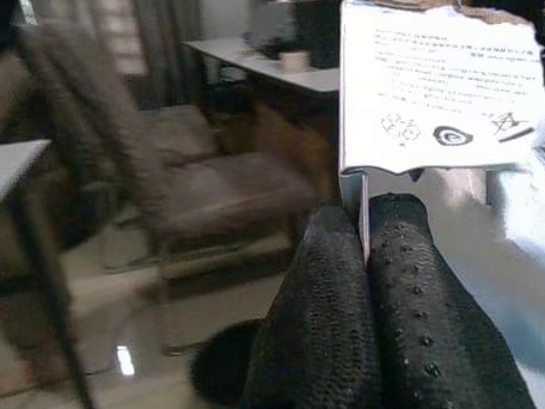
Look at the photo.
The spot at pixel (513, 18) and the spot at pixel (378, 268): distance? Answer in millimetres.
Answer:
About 98 millimetres.
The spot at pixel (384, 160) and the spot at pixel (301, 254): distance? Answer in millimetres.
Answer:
About 29 millimetres.
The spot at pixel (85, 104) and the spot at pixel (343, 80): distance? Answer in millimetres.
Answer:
About 1084 millimetres.
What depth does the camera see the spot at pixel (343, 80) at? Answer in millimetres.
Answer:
About 118 millimetres.
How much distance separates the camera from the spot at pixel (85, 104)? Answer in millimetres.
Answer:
About 1098 millimetres.
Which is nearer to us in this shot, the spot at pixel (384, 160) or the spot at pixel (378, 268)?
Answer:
The spot at pixel (378, 268).
